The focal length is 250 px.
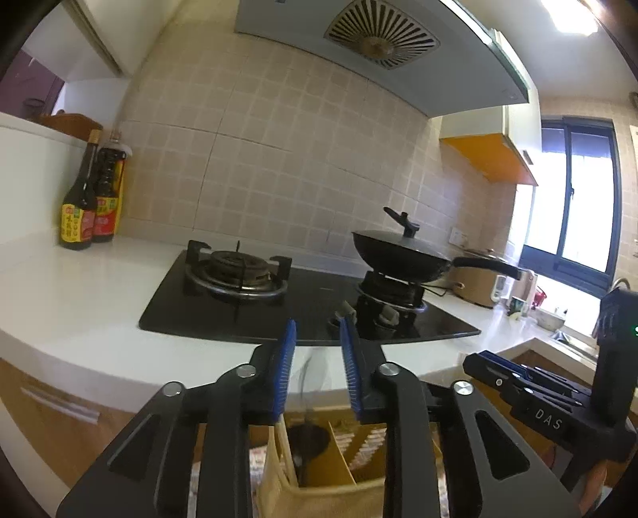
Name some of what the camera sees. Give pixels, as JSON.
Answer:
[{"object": "white counter", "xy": [71, 294]}]

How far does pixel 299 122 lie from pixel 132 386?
81.6 centimetres

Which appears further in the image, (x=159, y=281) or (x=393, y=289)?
(x=393, y=289)

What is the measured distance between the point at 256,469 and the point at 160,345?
0.591ft

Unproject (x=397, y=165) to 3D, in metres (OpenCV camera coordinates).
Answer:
(0.318, -0.396, 0.898)

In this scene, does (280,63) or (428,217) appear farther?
(428,217)

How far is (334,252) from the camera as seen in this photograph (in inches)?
34.96

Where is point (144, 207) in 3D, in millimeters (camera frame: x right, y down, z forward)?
(-537, -173, 600)

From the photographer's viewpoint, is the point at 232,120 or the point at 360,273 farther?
the point at 360,273

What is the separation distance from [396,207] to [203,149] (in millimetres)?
749

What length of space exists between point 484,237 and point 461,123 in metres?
0.694

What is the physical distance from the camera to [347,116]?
0.765 metres

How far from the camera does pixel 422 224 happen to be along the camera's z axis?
3.357 feet

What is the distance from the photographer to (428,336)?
0.444 metres

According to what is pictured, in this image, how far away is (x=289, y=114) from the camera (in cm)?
69.4

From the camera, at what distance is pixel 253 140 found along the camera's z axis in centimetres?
67.9

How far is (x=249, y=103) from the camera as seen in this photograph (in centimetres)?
63.5

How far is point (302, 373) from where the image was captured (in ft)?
0.836
